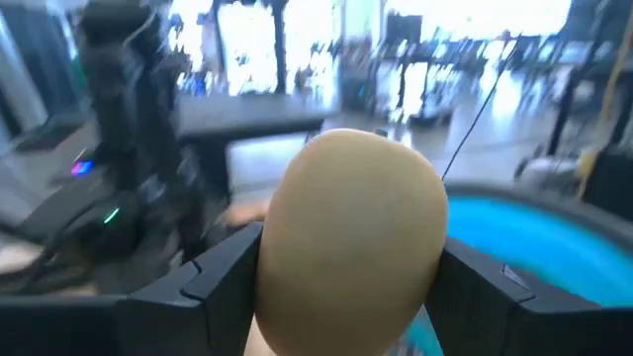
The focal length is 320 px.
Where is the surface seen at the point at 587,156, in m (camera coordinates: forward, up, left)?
(2.163, 0.166, -1.873)

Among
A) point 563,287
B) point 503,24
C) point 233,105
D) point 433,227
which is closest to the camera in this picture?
point 433,227

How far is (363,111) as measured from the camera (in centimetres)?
453.5

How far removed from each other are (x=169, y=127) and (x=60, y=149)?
410.4 centimetres

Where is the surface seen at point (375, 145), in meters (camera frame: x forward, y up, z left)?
(0.087, 0.010, -0.017)

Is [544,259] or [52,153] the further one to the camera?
[52,153]

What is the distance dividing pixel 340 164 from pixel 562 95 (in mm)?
3515

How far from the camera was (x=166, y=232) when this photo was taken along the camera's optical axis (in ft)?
1.228

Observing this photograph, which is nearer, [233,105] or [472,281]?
[472,281]

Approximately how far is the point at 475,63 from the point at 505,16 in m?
0.597

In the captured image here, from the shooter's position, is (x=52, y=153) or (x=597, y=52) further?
(x=52, y=153)

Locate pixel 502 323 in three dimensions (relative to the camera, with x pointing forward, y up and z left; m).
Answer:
(0.062, -0.028, -0.037)

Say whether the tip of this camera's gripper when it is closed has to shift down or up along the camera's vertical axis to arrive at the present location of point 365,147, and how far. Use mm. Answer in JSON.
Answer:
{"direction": "up", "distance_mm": 27}

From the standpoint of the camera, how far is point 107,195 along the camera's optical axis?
29.9cm

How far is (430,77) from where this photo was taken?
4.256 m

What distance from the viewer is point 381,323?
8.4 centimetres

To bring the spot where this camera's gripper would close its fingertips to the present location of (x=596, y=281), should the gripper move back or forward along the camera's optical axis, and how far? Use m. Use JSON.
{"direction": "forward", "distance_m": 0.123}

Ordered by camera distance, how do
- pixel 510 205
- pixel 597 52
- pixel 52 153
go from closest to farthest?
1. pixel 510 205
2. pixel 597 52
3. pixel 52 153

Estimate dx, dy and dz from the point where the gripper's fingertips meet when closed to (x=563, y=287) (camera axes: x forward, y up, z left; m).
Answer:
(0.146, -0.067, -0.190)

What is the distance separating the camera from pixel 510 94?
4.159 meters

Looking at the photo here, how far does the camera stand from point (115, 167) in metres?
0.361

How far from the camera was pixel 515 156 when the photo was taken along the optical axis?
3287 mm

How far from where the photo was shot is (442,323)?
8.5 cm

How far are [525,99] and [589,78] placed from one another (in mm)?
2189

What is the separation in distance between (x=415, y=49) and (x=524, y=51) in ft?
4.240

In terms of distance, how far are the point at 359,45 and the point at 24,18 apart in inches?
168.71

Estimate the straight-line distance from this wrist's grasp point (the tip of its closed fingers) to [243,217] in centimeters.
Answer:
60.1
